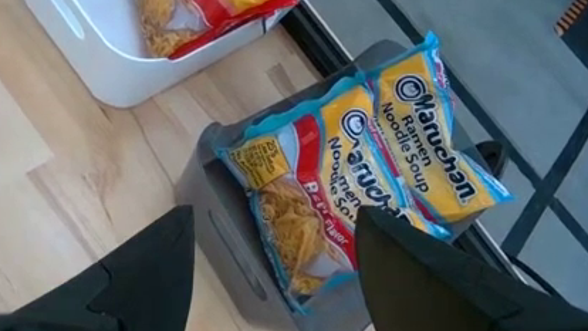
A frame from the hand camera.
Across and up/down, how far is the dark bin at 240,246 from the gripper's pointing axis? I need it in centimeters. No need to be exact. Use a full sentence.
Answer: The sideways and vertical offset from the gripper's axis to the dark bin at 240,246 is 1 cm left and 9 cm down.
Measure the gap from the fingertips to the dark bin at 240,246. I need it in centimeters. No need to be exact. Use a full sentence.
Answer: The distance from the fingertips to the dark bin at 240,246 is 15 cm.
